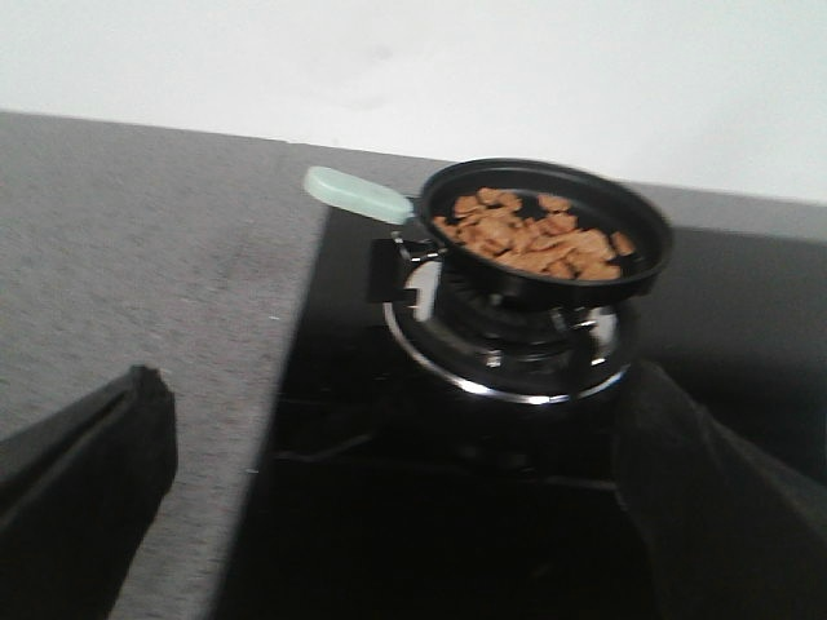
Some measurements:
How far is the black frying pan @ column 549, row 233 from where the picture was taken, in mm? About 421mm.
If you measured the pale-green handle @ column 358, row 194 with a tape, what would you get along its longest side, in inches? About 2.5in.
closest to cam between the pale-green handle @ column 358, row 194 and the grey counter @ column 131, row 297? The pale-green handle.
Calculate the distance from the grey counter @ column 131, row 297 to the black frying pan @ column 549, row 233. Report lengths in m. About 0.286m.
